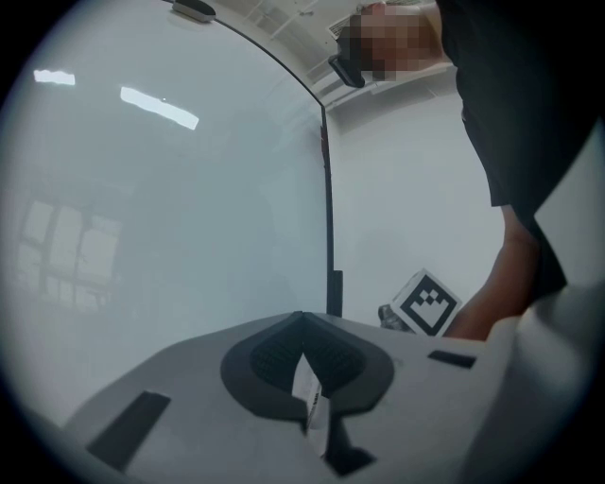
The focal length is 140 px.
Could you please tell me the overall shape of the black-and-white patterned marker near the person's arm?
Square, tilted like a diamond
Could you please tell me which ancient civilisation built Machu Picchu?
The Inca
Which is at a greater distance from the camera, point (x=277, y=149) or the board near (x=171, y=209)?
point (x=277, y=149)
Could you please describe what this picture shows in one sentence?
A fisheye view over a gripper shows a large glossy whiteboard on the left, and on the right a person in dark clothing whose face is blurred, with a black-and-white patterned marker near their arm.
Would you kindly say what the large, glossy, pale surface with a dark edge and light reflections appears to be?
A whiteboard
